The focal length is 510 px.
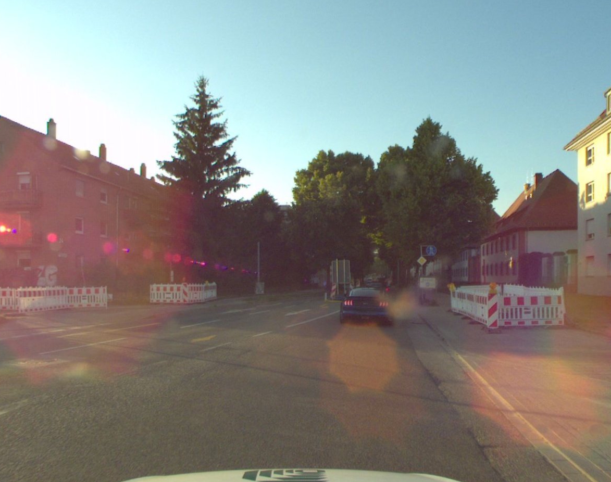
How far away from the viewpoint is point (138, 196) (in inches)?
1835

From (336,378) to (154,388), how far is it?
2814 mm

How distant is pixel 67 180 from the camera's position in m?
36.0

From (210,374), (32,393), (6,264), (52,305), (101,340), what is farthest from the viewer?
(6,264)

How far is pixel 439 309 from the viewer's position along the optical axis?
25965 mm

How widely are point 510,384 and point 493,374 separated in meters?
0.87

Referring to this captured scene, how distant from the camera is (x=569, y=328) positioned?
15.5m

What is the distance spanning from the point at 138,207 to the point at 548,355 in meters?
41.9

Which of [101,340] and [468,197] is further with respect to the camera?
[468,197]

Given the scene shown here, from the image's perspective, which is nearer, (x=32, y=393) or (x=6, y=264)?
(x=32, y=393)

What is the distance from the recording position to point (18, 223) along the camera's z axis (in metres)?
35.1

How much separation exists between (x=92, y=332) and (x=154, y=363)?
6.27 metres

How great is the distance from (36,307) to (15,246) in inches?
654

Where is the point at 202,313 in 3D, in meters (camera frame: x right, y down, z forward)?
(-4.69, 3.21, 22.31)

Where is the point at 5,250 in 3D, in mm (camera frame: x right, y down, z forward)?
(-21538, 642, 34960)

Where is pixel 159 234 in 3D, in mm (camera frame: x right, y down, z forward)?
(-15080, -584, 50903)

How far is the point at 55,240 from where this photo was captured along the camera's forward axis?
34434mm

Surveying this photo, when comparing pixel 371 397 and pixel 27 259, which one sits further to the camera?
pixel 27 259

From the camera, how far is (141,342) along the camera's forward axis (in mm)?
11862

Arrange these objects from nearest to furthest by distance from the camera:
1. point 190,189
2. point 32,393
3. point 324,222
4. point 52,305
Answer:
point 32,393, point 52,305, point 190,189, point 324,222

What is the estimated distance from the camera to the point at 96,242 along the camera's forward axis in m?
39.4

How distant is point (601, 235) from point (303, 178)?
36.9 metres

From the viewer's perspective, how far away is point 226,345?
11.6 metres
